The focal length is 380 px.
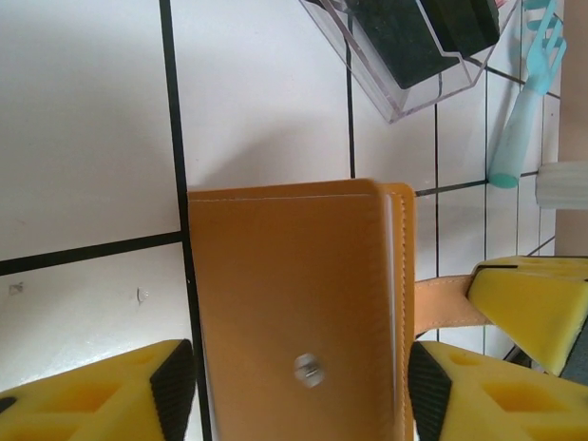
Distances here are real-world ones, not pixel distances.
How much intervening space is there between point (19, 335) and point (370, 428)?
98 millimetres

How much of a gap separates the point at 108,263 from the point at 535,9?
47.0 cm

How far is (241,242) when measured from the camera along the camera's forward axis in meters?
0.117

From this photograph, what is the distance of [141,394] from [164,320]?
6.8cm

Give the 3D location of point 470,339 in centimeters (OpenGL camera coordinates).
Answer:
(16.0, -10.8, -33.7)

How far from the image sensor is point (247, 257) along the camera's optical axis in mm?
116

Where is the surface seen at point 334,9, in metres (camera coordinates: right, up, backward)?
(0.020, 0.104, -0.183)

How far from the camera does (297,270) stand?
0.102m

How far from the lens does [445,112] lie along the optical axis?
10.82 inches

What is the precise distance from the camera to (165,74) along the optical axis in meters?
0.127

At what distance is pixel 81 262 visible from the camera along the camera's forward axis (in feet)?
0.369

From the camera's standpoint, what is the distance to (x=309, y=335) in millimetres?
104

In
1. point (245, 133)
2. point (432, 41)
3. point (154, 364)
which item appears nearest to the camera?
point (154, 364)

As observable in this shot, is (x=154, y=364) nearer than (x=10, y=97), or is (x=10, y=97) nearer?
(x=154, y=364)

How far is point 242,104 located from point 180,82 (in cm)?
2.7

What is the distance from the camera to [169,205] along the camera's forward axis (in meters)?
0.131

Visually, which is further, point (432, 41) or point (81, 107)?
point (432, 41)

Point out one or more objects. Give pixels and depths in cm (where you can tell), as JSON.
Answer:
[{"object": "tan strap", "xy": [448, 305], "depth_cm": 15.4}, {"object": "card holder", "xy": [298, 305], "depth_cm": 10.5}, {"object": "clear plastic box", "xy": [373, 72]}]
